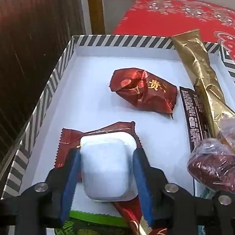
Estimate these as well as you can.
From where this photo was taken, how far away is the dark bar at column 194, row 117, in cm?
16.8 centimetres.
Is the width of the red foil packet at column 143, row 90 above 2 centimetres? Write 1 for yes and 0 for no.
1
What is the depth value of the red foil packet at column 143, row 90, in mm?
182 millimetres.
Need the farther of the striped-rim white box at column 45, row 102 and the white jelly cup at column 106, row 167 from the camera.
The striped-rim white box.
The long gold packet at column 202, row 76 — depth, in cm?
16.6 centimetres.
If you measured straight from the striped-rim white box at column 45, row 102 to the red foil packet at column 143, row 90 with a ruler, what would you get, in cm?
9.9 centimetres.
